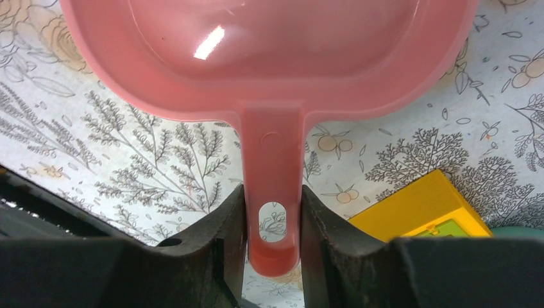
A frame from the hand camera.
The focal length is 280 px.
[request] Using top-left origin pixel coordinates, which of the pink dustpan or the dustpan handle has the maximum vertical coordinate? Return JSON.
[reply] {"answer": "the dustpan handle"}
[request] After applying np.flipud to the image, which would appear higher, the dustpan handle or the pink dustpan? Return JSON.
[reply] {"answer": "the dustpan handle"}
